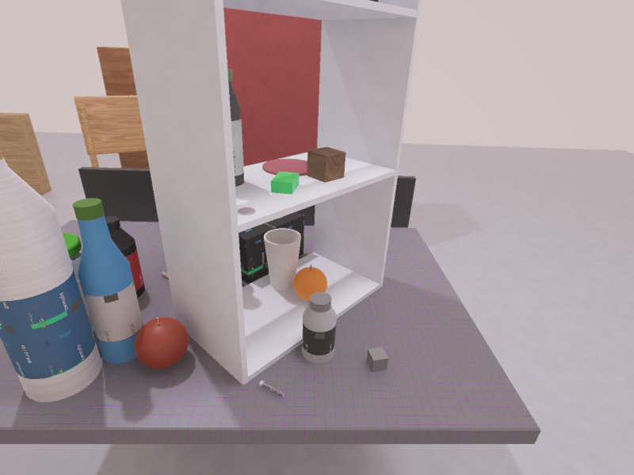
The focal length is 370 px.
Input: What's the camera's distance to the block at column 284, row 183? A rough figure will do.
Output: 48 cm
Input: Tell me the distance from the viewpoint to the cube at column 326, row 164. A rough figure will do.
Output: 52 cm
Input: How much distance separates the camera from the spot at column 578, row 435? A rough figure will do.
Output: 117 cm
Input: Which is more close to camera, the bottle at column 107, row 285 or the spot at column 146, row 309?
Output: the bottle at column 107, row 285
Input: Could you estimate how far the spot at column 189, row 229 is from the camera? A rough figure will do.
Output: 46 cm
Input: How much depth separates the spot at column 43, row 323 from the spot at column 432, row 233? A rough figure will do.
Output: 204 cm
